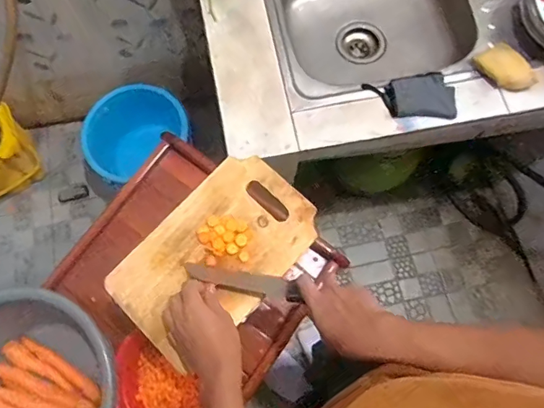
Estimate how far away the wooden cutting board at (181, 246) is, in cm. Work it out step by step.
Edge pixels: (141, 332), (289, 184)
Physical size: about 30.4 cm
Apparent size = sqrt((289 - 141)^2 + (332 - 184)^2) = 209 px
Focal length: about 440 px
Depth = focal length * physical size / apparent size = 440 * 30.4 / 209 = 64.0 cm
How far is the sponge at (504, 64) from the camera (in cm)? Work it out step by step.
Edge pixels: (484, 49), (529, 88)
Physical size: about 11.1 cm
Apparent size = sqrt((529 - 484)^2 + (88 - 49)^2) = 60 px
Depth = focal length * physical size / apparent size = 440 * 11.1 / 60 = 81.4 cm
